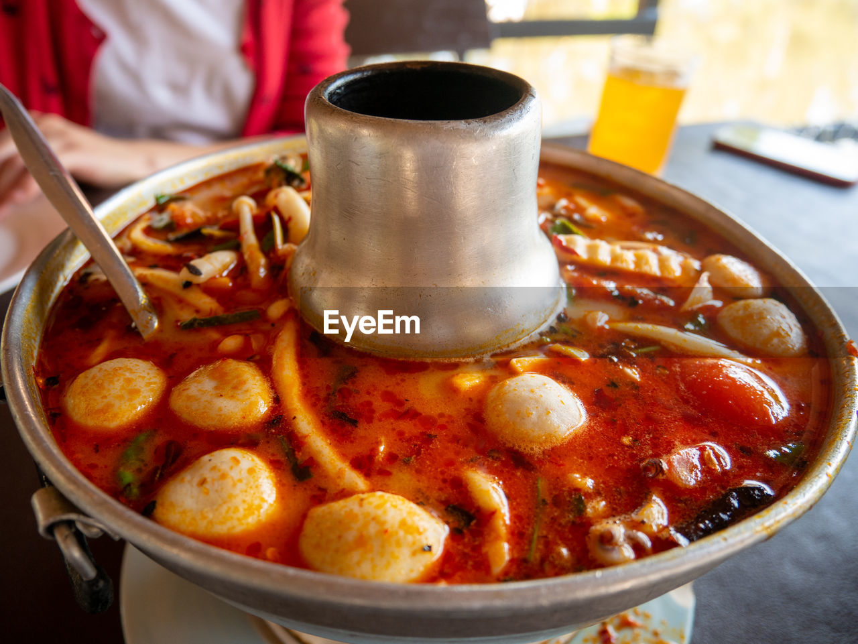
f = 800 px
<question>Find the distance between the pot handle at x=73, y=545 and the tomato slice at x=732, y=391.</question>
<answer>208 millimeters</answer>
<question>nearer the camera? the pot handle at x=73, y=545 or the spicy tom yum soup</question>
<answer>The pot handle</answer>
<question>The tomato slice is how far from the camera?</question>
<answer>272 millimeters</answer>
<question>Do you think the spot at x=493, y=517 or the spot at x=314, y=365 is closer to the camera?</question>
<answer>The spot at x=493, y=517</answer>
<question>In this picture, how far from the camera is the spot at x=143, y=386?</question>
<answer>265 millimeters</answer>
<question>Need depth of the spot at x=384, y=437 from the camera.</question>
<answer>257 millimeters</answer>
